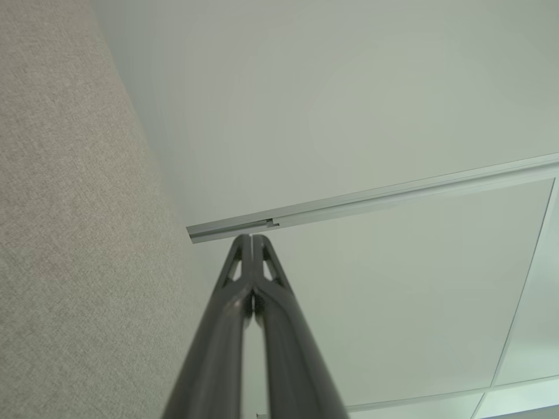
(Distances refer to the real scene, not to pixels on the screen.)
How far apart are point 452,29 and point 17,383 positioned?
0.79 meters

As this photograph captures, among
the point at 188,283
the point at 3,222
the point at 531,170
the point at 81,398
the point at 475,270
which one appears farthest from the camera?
the point at 475,270

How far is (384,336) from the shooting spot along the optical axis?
42.05 inches

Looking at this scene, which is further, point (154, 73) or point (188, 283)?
point (154, 73)

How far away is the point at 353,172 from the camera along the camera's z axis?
0.73 metres

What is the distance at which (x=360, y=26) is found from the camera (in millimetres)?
572

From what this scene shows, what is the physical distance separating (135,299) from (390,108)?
2.075ft

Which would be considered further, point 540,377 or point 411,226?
point 540,377

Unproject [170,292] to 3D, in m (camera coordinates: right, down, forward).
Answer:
(-0.129, 0.098, 0.325)

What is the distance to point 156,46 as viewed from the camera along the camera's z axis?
560 mm

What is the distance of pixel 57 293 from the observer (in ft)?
0.56

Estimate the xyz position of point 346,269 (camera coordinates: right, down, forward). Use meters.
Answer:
(0.204, 0.185, 0.894)

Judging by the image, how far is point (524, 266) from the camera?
3.066 feet

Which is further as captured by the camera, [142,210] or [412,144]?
[412,144]

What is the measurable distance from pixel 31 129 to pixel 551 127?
962 millimetres

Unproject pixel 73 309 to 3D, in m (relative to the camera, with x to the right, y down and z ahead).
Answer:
(-0.140, 0.068, 0.178)

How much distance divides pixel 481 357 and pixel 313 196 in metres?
1.05

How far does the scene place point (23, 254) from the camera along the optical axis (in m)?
0.15

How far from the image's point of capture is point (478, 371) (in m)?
1.21

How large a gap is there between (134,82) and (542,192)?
1.06m

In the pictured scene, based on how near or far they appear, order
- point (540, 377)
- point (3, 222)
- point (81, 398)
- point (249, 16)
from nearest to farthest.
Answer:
1. point (3, 222)
2. point (81, 398)
3. point (249, 16)
4. point (540, 377)

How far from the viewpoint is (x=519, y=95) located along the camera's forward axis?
2.137ft

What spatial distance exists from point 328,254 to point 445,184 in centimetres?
35.9
